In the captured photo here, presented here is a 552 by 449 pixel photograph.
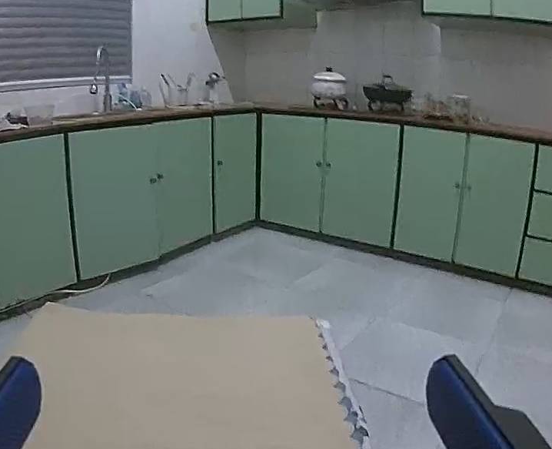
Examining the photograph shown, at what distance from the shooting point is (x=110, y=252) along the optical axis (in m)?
2.161

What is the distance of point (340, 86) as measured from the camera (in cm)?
286.0

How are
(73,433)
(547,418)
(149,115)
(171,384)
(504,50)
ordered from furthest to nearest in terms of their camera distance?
(504,50), (149,115), (547,418), (171,384), (73,433)

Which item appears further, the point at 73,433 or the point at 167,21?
the point at 167,21

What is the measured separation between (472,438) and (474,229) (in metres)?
2.447

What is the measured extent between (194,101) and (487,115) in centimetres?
195.0

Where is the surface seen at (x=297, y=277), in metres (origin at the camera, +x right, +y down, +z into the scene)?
(0.112, 0.266, 2.370)

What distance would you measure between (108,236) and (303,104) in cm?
177.5

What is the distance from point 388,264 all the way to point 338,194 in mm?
508

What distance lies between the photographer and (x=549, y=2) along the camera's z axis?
190.7 centimetres

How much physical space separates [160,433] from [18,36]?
2.245m

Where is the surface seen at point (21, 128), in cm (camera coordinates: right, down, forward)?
(-102.5, -39.8, 169.6)

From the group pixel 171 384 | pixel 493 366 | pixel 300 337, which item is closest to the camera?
pixel 171 384

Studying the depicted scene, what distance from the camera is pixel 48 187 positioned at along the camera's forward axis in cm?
182.0

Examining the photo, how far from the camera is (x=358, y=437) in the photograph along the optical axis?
1.847 ft

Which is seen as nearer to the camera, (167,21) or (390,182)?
(390,182)

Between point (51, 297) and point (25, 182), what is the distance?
0.537 m

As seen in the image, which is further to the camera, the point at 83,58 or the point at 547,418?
the point at 83,58

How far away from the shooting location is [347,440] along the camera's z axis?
1.825ft

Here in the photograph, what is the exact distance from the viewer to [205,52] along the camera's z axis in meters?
3.194

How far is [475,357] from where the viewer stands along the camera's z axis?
1.655 metres

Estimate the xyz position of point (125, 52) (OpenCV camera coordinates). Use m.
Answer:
(-0.892, -1.044, 2.623)

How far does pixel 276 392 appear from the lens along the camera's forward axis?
65.9cm
